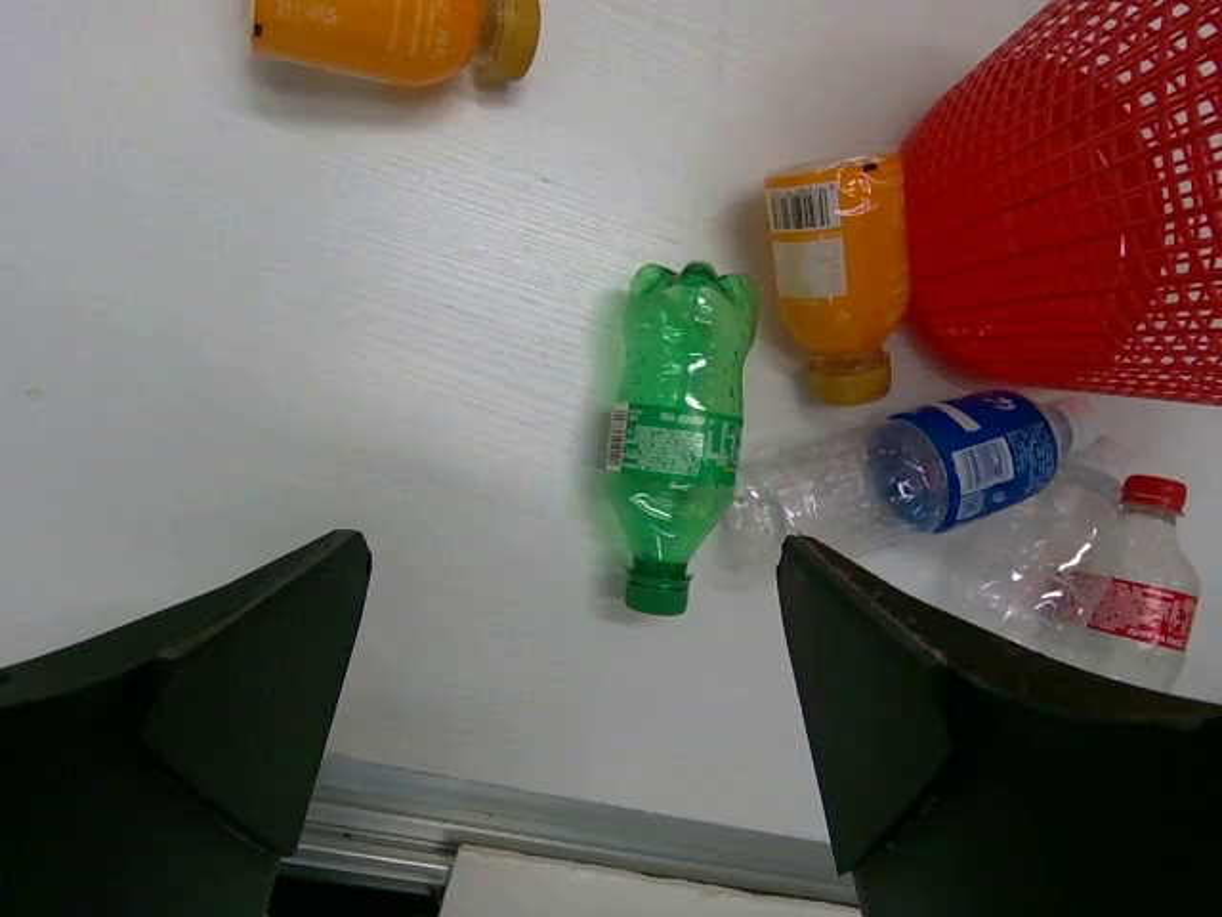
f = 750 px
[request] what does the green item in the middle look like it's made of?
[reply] It looks like clear green plastic.
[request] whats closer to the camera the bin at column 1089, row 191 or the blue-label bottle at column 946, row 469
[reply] bin
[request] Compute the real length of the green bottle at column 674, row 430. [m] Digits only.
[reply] 0.158
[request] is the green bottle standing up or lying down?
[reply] It's lying on its side.
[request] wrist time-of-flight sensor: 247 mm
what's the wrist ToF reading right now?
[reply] The wrist ToF sensor reads 247 mm.
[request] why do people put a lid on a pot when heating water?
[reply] It traps heat so the water boils sooner.
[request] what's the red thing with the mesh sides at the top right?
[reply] a mesh basket
